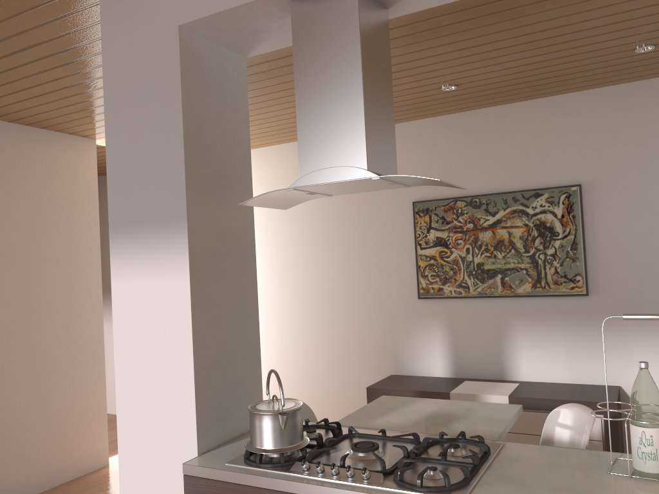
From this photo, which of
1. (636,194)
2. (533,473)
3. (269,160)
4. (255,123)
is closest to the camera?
(533,473)

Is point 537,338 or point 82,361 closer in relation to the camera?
point 537,338

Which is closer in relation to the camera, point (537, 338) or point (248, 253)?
point (248, 253)

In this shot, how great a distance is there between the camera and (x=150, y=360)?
2098mm

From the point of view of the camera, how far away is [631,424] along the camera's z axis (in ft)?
5.27

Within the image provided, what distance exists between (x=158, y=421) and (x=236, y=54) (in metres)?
1.46

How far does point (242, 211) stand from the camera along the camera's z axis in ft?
7.54

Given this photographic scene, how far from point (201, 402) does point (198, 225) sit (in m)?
0.63

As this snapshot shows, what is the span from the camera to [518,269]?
429 cm

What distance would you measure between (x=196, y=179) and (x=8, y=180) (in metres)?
2.73

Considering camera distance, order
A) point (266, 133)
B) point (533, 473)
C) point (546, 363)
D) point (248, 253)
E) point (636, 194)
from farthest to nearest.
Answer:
1. point (266, 133)
2. point (546, 363)
3. point (636, 194)
4. point (248, 253)
5. point (533, 473)

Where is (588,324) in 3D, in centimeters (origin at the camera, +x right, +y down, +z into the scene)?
(185, 55, 408)

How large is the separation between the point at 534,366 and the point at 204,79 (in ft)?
10.7

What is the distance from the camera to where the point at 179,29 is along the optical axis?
204cm

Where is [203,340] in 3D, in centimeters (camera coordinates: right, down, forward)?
(-45, 34, 205)

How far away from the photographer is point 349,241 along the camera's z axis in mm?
4997

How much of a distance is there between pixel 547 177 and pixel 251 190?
269 cm

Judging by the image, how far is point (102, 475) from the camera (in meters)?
4.45

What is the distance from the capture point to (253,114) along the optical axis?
4256 millimetres

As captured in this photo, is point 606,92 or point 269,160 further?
point 269,160

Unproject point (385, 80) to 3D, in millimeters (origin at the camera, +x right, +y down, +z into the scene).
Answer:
(188, -563, 1931)

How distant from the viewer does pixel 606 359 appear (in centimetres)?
402

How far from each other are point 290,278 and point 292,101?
185 centimetres
